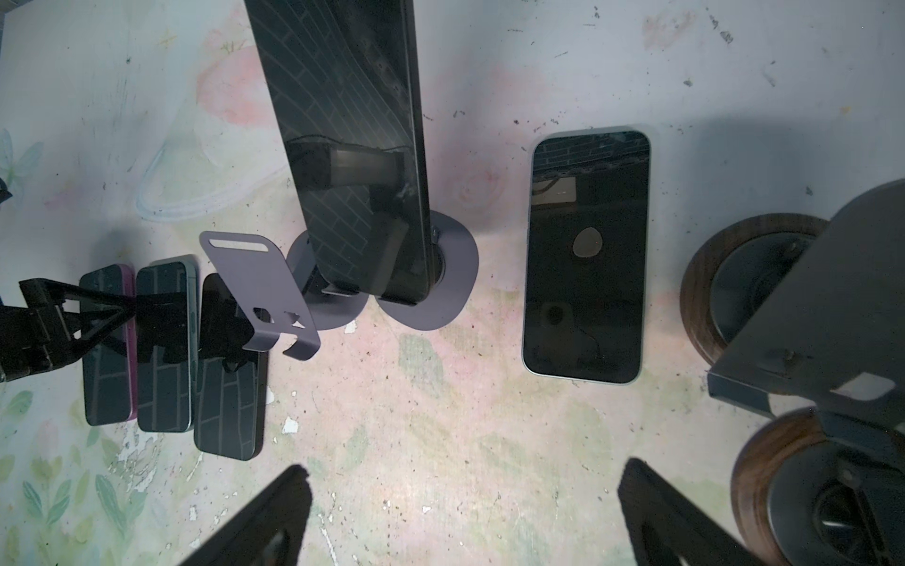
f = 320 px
If this photo were mirrored horizontally, which would appear on the right, the propped phone located at (352, 123) or the pale-edged phone located at (587, 260)?

The propped phone.

If this photo were flipped upside down, would the pale-edged phone located at (587, 260) appear below the propped phone located at (352, 123)?

No.

If I poke the right side of the pale-edged phone located at (587, 260), as seen in the image, does it move closer to the propped phone located at (352, 123)?

Yes.

Which side of the image, right or left, is nearer to the matching empty stand located at (255, 284)?

Left.

